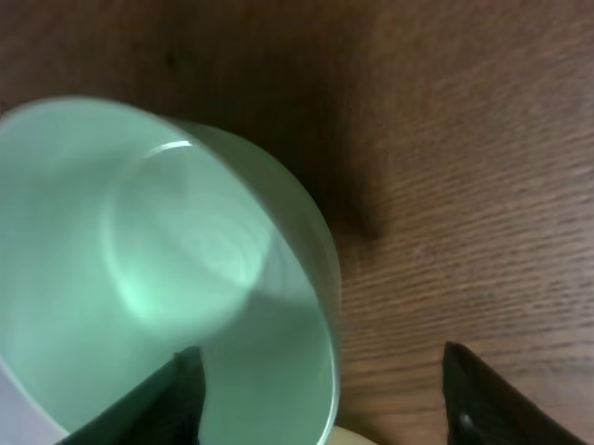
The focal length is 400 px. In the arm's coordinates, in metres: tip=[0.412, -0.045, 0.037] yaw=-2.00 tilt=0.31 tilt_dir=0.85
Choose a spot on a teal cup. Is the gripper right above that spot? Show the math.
Teal cup: at (142, 246)
Going straight down, the gripper lands at: (353, 282)
Gap right in the image: about -0.080 m
Gap up in the image: about 0.004 m
Image right, in the arm's axes = (cos(yaw), sin(yaw)) = (cos(-2.00), sin(-2.00)) = (-0.416, -0.909)
Image up, in the arm's axes = (-sin(yaw), cos(yaw)) = (0.909, -0.416)
Move = gap right * image right + gap up * image up = -0.080 * (-0.416, -0.909) + 0.004 * (0.909, -0.416) = (0.037, 0.071) m
Target = tip + move = (0.412, -0.045) + (0.037, 0.071) = (0.449, 0.026) m
Distance to move = sqrt(0.037^2 + 0.071^2) = 0.080 m
Lined up (within 0.02 m)? 0.080 >= 0.02, so no
